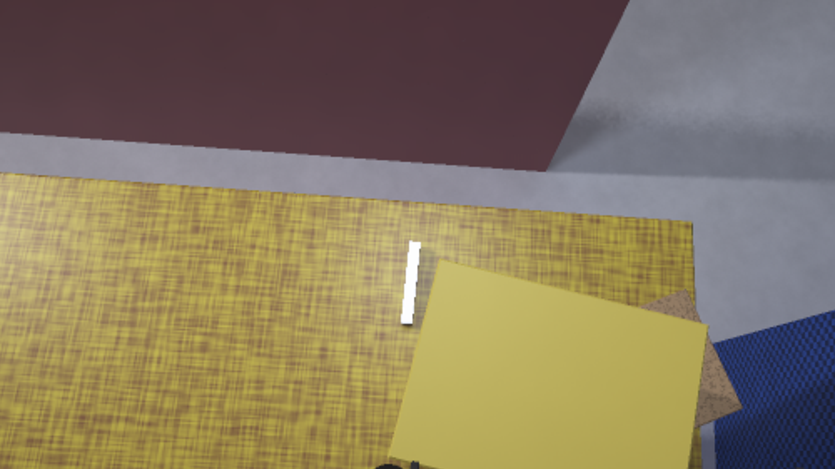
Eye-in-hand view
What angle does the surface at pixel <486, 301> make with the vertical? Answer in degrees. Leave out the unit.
90
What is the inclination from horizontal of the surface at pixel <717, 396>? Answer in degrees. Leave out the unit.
0
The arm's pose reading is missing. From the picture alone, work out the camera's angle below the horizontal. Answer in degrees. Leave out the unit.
73
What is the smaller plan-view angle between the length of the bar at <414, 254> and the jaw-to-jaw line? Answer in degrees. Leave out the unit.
86
